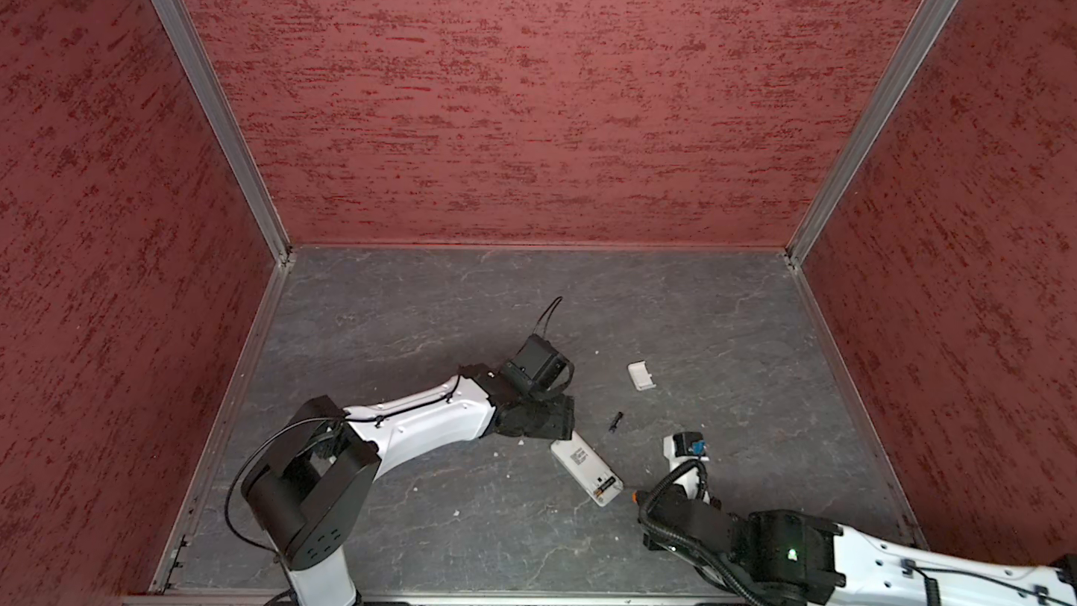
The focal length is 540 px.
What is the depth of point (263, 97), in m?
0.988
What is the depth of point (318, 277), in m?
1.187
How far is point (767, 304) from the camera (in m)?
1.151
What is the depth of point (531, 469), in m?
0.906
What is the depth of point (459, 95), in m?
0.972
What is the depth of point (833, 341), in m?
1.145
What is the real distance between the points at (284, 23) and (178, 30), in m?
0.167
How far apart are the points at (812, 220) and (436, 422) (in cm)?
101.2
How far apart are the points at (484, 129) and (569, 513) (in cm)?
70.1
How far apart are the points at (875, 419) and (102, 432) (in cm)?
127.1
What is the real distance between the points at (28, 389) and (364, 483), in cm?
45.8
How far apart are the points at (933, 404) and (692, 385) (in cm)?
37.0
